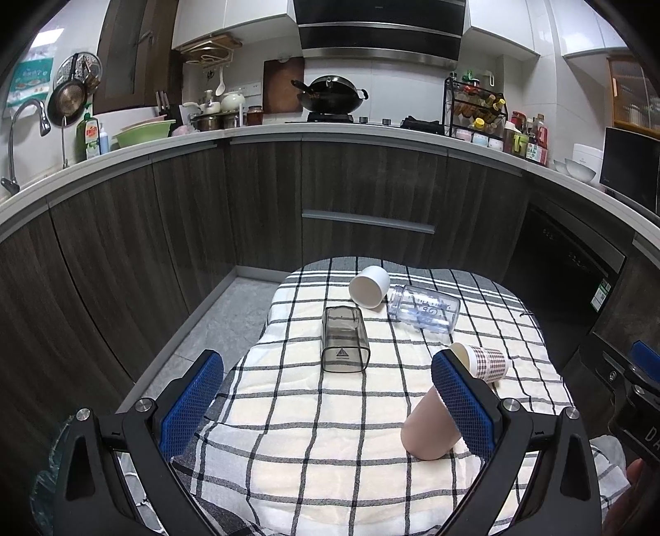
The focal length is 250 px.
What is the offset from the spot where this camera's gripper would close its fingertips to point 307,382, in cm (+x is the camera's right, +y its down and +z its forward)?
(-2.8, 10.8, 20.2)

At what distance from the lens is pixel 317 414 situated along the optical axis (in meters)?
0.29

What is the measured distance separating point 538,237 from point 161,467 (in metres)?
1.10

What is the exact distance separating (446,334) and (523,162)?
2.848 ft

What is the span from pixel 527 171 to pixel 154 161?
140.9cm

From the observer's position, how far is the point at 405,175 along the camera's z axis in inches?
35.78

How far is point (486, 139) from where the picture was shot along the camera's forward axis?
940 mm

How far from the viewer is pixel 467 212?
921 millimetres

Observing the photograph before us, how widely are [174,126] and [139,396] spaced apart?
137.4 cm

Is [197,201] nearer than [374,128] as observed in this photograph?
No

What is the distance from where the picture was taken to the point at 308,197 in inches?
41.35

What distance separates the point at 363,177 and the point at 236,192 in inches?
23.33

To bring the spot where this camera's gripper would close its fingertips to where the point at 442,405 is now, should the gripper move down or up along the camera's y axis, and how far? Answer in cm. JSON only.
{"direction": "down", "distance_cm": 8.1}

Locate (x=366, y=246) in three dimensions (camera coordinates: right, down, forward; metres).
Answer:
(0.176, -0.150, 1.117)

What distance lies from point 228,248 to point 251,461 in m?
1.14

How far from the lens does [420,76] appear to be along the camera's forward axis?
1.03 meters

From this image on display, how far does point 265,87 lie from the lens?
4.024 feet

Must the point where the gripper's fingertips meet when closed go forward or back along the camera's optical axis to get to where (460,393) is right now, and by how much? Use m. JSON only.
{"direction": "back", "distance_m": 0.054}

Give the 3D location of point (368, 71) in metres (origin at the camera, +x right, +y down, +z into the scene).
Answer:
(0.239, -1.214, 1.093)

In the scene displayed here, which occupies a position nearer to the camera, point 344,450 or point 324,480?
point 324,480

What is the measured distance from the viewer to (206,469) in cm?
20.2

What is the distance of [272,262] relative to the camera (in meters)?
1.27

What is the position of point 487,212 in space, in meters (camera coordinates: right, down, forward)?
(0.680, -0.286, 0.892)

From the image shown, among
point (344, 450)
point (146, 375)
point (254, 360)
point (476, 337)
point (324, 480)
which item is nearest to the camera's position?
point (324, 480)

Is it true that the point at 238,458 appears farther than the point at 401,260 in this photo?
No

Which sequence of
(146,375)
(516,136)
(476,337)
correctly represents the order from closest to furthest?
(476,337) → (146,375) → (516,136)

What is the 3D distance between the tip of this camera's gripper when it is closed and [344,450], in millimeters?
203
